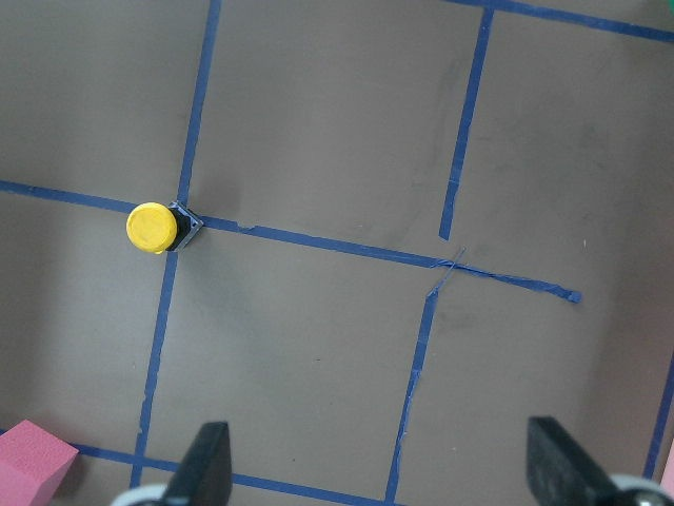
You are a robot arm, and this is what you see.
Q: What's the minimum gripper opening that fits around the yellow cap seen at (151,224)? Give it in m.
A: Around 0.04 m.
